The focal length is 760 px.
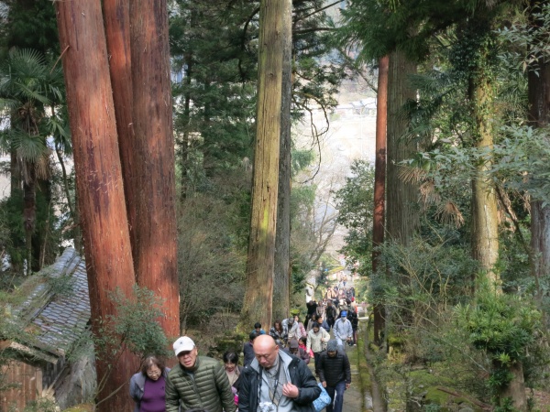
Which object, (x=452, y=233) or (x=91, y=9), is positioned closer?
(x=91, y=9)

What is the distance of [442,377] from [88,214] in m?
5.65

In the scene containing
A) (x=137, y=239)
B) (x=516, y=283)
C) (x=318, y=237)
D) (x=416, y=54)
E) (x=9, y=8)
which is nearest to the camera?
(x=516, y=283)

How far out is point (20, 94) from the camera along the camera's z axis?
2144 centimetres

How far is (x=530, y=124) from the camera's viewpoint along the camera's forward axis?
14.0 metres

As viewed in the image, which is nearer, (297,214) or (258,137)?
(258,137)

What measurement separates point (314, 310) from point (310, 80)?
10.6 meters

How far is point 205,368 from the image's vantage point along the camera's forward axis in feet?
22.4

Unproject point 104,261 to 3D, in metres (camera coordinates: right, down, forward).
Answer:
(-2.41, 0.78, 10.74)

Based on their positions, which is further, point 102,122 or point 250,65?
point 250,65

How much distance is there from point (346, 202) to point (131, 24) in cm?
2419

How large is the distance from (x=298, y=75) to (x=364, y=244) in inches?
327

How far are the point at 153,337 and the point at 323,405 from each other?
11.8ft

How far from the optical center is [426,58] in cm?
1678

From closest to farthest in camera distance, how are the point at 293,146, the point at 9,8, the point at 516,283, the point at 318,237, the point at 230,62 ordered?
the point at 516,283
the point at 9,8
the point at 230,62
the point at 293,146
the point at 318,237

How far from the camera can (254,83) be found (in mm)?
37094

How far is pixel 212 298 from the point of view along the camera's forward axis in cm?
2327

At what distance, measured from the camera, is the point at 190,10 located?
3669 cm

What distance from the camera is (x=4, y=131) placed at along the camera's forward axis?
74.0ft

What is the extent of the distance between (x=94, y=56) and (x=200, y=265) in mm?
11950

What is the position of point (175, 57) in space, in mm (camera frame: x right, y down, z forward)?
(-4816, -7214, 36875)

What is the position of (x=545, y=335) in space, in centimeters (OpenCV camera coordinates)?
(298, 143, 838)

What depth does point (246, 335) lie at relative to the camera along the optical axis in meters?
18.3
